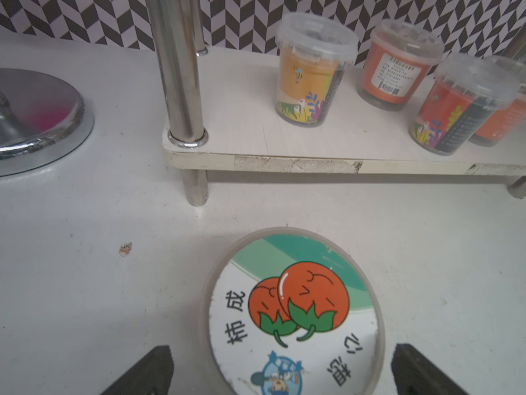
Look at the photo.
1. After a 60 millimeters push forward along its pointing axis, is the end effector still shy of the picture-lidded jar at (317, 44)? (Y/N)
Y
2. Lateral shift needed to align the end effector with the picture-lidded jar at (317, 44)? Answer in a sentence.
The horizontal offset in the image from the tool tip to the picture-lidded jar at (317, 44) is 36 millimeters right.
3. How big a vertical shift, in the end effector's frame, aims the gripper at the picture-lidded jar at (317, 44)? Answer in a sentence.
In the gripper's frame, the picture-lidded jar at (317, 44) sits relative to its pointing line, up or down, at 118 millimeters up.
